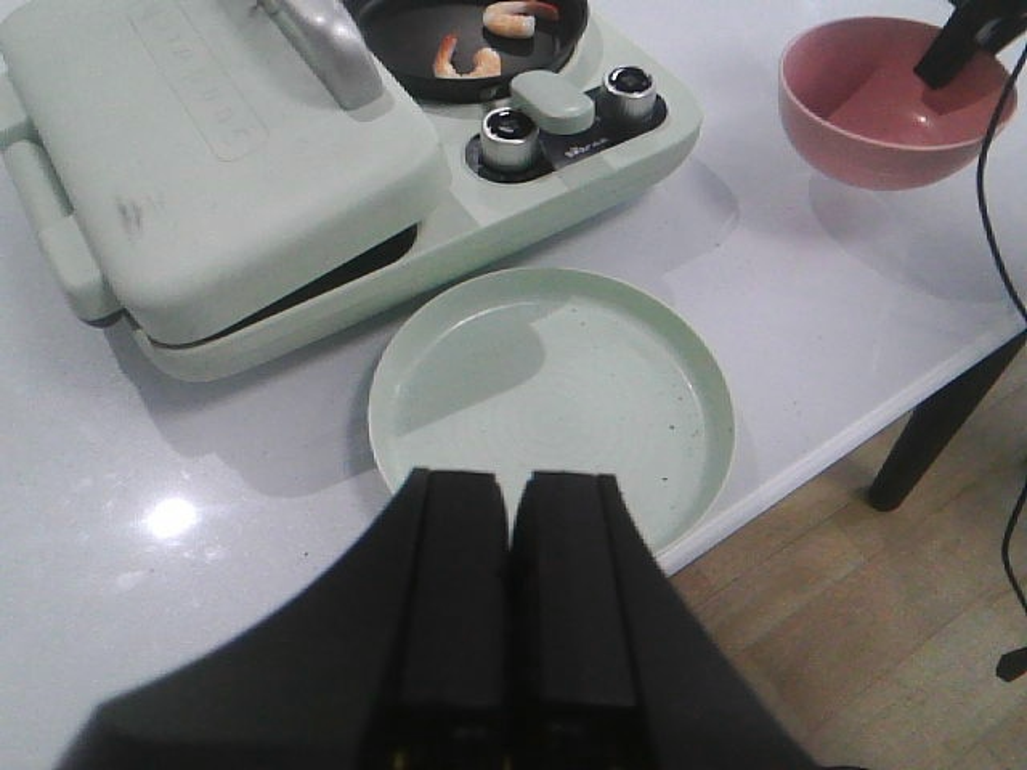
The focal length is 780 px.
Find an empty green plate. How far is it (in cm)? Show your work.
Position in the image: (552, 401)
Opposite edges: (381, 360), (734, 437)
Span in the image = √((734 - 381)² + (437 - 360)²) = 361 px
Real span ≈ 18.6 cm
Depth = focal length × real span / span in the image = 780 × 18.6 / 361 = 40.2 cm
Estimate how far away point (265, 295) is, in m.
0.363
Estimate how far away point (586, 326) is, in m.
0.449
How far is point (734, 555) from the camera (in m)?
1.210
